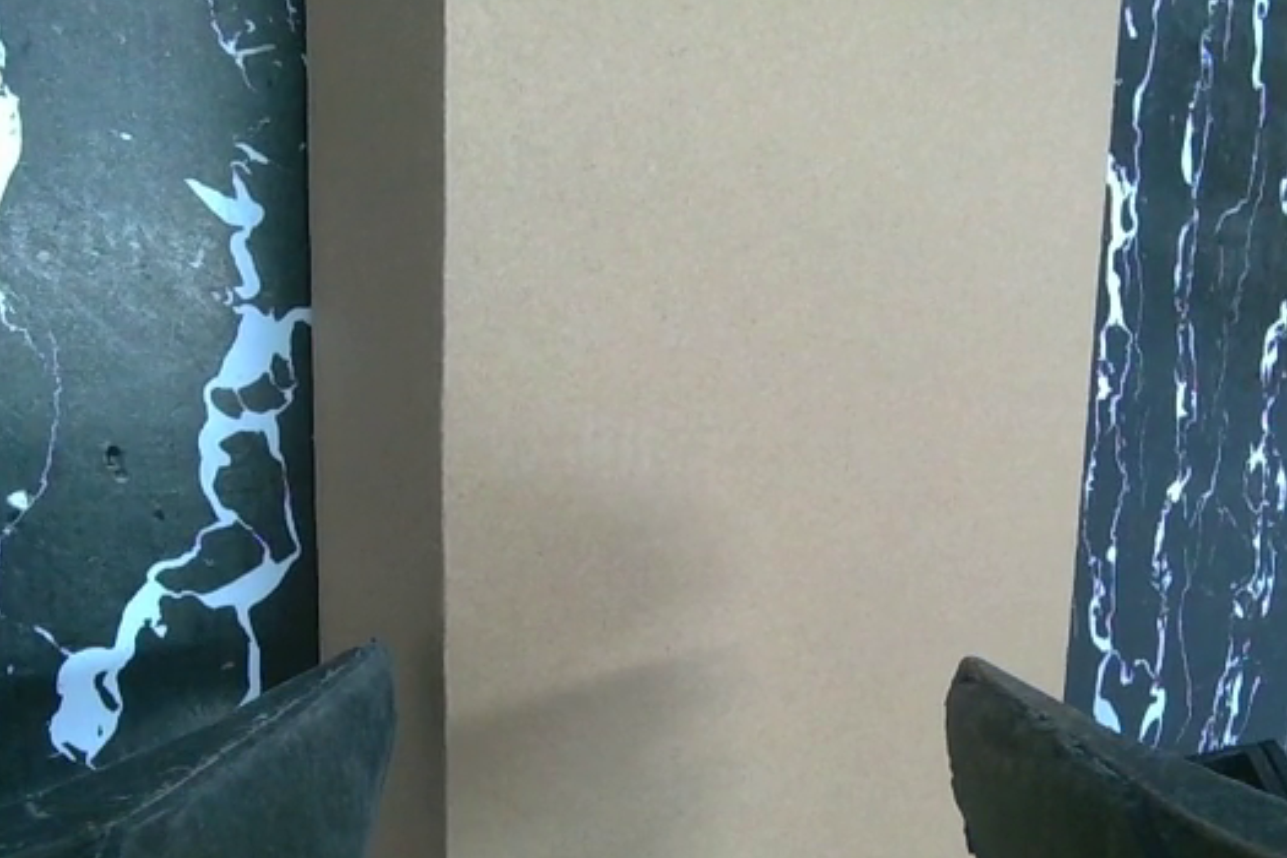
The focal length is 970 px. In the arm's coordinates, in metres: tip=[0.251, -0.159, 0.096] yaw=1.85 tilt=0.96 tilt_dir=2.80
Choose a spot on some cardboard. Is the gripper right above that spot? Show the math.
Cardboard: at (773, 219)
Where the gripper would land: (593, 653)
Offset right in the image ≈ 0.038 m
Offset up in the image ≈ 0.075 m
Image right, in the arm's axes = (cos(yaw), sin(yaw)) = (cos(1.85), sin(1.85)) = (-0.276, 0.961)
Image up, in the arm's axes = (-sin(yaw), cos(yaw)) = (-0.961, -0.276)
Move = offset right · image right + offset up · image up = 0.038 · (-0.276, 0.961) + 0.075 · (-0.961, -0.276) = (-0.083, 0.016) m
New position = tip + move = (0.251, -0.159) + (-0.083, 0.016) = (0.168, -0.143) m
Distance to move = √((-0.083)² + 0.016²) = 0.085 m
Lined up (within 0.02 m)? 0.085 ≥ 0.02, so no
